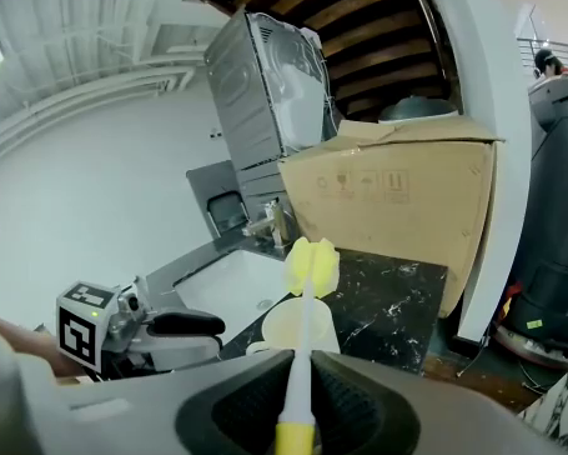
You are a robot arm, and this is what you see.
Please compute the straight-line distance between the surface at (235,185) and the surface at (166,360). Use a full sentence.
Measured in 3D, the distance from the surface at (235,185) to the surface at (166,360) is 2627 millimeters.

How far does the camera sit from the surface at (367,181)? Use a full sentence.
In camera coordinates, the surface at (367,181) has a depth of 366 millimeters.

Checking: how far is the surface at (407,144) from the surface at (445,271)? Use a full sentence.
The surface at (407,144) and the surface at (445,271) are 266 millimeters apart.

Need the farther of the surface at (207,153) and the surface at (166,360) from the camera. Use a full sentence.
Of the two, the surface at (207,153) and the surface at (166,360), the farther is the surface at (207,153).

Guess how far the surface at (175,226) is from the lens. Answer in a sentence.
The camera's distance to the surface at (175,226) comes out to 2177 millimeters.

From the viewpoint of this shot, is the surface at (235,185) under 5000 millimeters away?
Yes.

